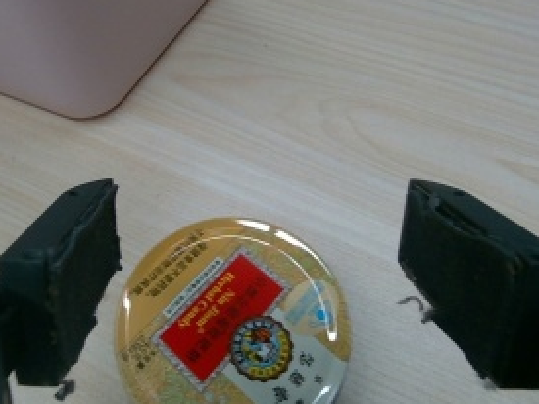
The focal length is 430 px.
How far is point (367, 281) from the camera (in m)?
0.156
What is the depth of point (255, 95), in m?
0.214
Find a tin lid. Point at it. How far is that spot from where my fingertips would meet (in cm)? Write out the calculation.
Where the fingertips would meet: pixel (254, 202), depth ≈ 11.2 cm
Tin lid: pixel (234, 328), depth ≈ 12.4 cm
Ahead = object depth - fingertip depth = 12.4 - 11.2 = 1.2 cm
Right of the fingertips ≈ -0.5 cm
Down from the fingertips ≈ 3.7 cm
Total distance = sqrt(ahead^2 + right^2 + down^2) = sqrt(1.2^2 + (-0.5)^2 + 3.7^2) = 3.9 cm
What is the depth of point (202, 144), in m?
0.196
